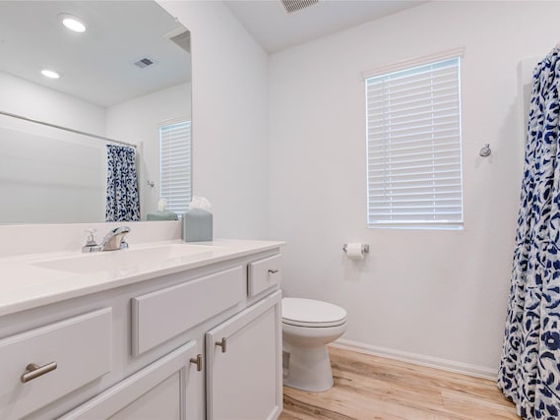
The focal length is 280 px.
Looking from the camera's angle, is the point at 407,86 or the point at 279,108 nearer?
the point at 407,86

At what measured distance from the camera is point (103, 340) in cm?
55

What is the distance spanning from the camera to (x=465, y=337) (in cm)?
178

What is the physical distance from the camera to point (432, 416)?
140 centimetres

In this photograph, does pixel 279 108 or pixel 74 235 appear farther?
pixel 279 108

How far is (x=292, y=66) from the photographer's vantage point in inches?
92.7

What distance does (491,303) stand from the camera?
171 cm

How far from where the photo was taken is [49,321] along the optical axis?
0.48m

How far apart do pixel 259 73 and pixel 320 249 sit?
4.98 feet

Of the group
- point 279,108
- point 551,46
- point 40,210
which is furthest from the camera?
point 279,108

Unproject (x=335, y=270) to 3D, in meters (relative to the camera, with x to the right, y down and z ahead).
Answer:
(0.42, 0.46, 2.14)

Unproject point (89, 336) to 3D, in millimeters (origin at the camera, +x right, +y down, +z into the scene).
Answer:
(-356, 236, 520)

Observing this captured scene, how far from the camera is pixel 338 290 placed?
2.14 metres

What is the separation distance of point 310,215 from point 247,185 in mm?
561

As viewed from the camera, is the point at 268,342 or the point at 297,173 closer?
the point at 268,342

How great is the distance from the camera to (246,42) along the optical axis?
2.12m

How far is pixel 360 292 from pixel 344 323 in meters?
0.52

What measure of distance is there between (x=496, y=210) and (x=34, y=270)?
218cm

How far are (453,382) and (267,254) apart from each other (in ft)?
4.73

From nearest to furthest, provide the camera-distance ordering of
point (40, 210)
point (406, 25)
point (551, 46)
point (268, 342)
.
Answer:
1. point (40, 210)
2. point (268, 342)
3. point (551, 46)
4. point (406, 25)

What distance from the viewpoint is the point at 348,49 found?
2129 mm

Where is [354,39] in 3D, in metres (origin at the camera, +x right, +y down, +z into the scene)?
(0.56, -1.28, 2.11)

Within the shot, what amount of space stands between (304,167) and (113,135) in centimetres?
141
